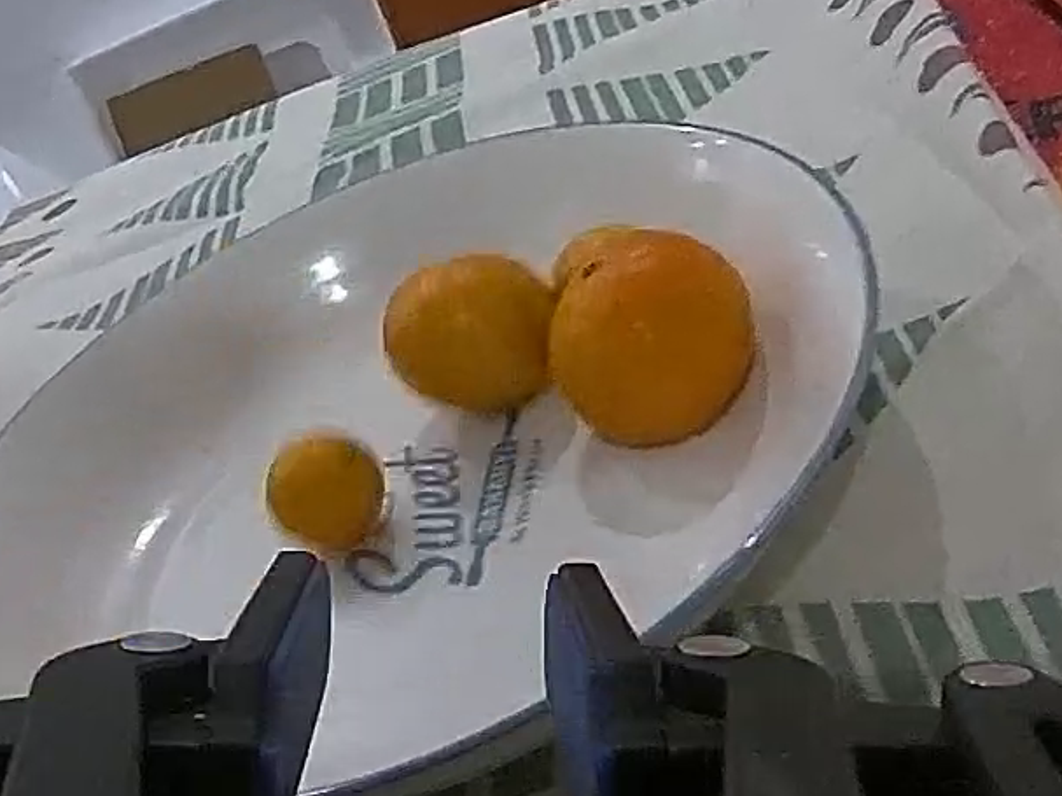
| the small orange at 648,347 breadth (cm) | 4.1 |
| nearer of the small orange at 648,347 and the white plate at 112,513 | small orange |
